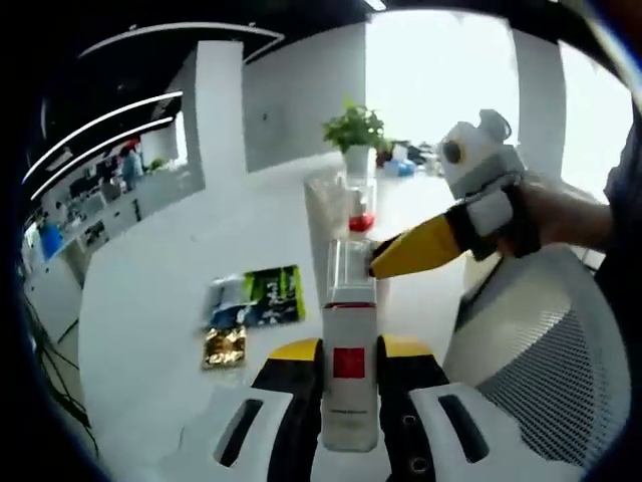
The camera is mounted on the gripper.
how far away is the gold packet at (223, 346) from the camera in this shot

Its depth is about 8.6 inches.

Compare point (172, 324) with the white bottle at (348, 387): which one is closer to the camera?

The white bottle at (348, 387) is nearer.

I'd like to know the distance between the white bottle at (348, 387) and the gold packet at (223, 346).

8.3 inches

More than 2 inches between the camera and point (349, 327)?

Yes.

